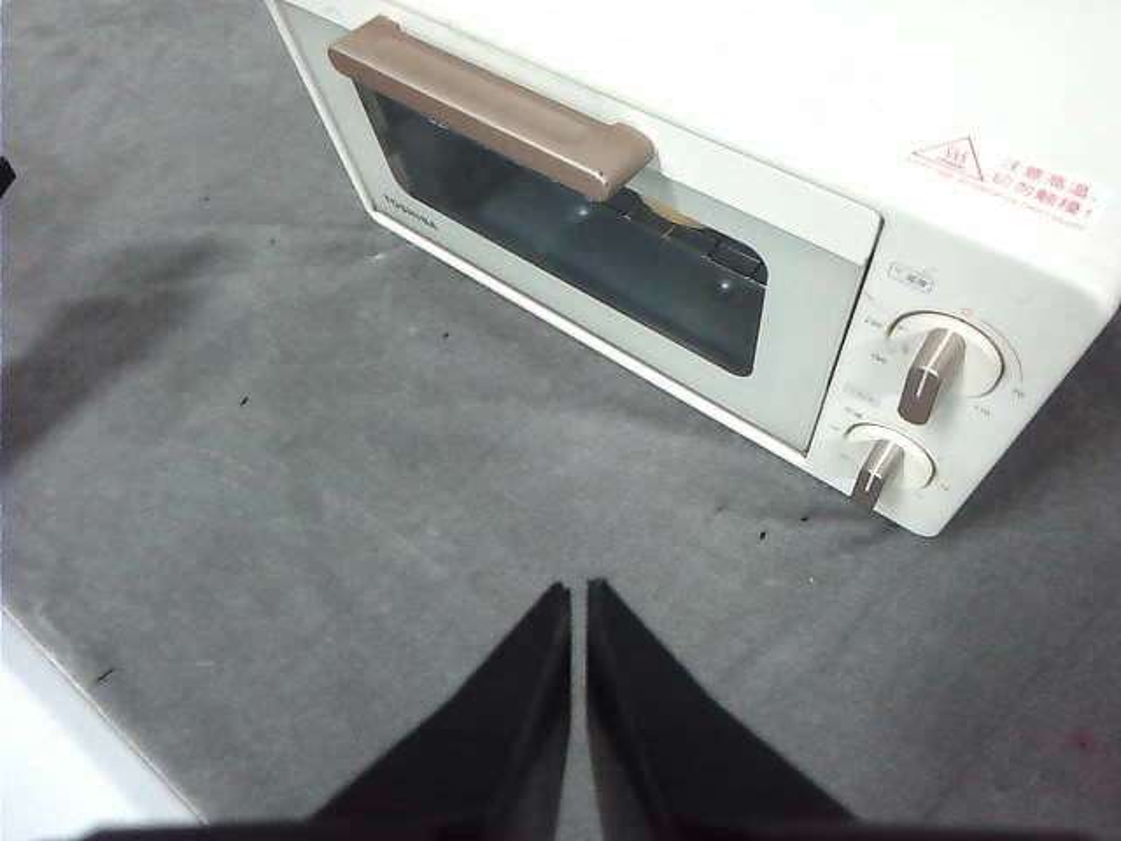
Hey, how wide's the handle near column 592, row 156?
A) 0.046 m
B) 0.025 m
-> B
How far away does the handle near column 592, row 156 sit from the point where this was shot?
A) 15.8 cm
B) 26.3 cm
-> B
